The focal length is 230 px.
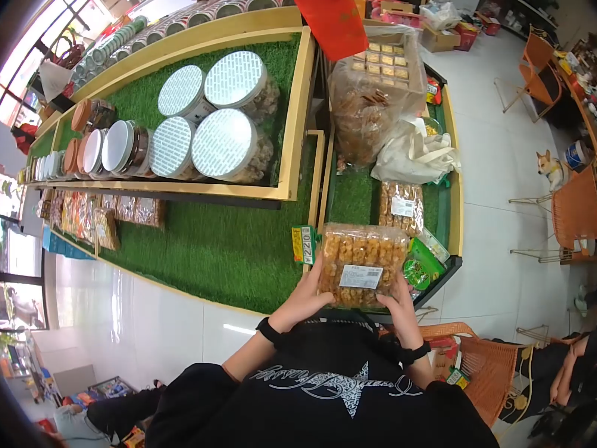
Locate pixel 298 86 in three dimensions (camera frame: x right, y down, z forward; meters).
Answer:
(-0.004, -0.214, 0.312)

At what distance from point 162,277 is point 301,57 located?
3.044 feet

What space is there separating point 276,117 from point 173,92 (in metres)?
0.192

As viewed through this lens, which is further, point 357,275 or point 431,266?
point 431,266

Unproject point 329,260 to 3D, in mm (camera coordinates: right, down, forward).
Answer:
(59, 71, 437)

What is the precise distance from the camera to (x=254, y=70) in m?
0.264

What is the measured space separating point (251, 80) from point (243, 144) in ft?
0.322

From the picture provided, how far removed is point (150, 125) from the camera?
42.5 cm

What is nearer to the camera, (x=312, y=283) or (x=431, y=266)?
(x=312, y=283)

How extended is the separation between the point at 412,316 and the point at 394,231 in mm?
168

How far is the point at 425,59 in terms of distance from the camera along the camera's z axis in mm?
1619

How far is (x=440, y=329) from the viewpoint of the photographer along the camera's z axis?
645mm

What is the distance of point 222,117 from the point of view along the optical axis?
0.912 feet

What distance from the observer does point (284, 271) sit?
2.464 feet

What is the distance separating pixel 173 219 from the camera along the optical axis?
855 mm

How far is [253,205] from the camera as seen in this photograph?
0.384m

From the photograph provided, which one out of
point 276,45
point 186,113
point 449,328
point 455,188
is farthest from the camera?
point 455,188

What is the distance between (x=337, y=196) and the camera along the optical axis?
2.712 feet

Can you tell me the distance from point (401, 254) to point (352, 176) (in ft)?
1.579

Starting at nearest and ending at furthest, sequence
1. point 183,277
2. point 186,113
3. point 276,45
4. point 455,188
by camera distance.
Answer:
point 186,113
point 276,45
point 455,188
point 183,277

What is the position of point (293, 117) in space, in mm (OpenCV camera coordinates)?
(-10, -158, 316)

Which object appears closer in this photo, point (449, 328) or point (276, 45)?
point (276, 45)

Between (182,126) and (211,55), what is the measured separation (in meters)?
0.228
